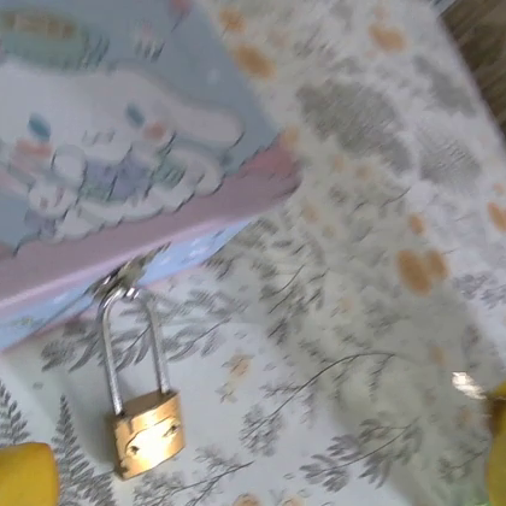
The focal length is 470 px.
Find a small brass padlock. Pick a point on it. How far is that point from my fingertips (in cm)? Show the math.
Where the fingertips would meet: pixel (271, 461), depth ≈ 9.4 cm
Small brass padlock: pixel (149, 436), depth ≈ 18.0 cm
Ahead = object depth − fingertip depth = 18.0 − 9.4 = 8.6 cm
Right of the fingertips ≈ -4.5 cm
Down from the fingertips ≈ 2.2 cm
Total distance = √(ahead² + right² + down²) = √(8.6² + (-4.5)² + 2.2²) = 10.0 cm
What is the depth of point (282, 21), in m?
0.404
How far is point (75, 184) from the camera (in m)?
0.138
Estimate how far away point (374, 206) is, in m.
0.374
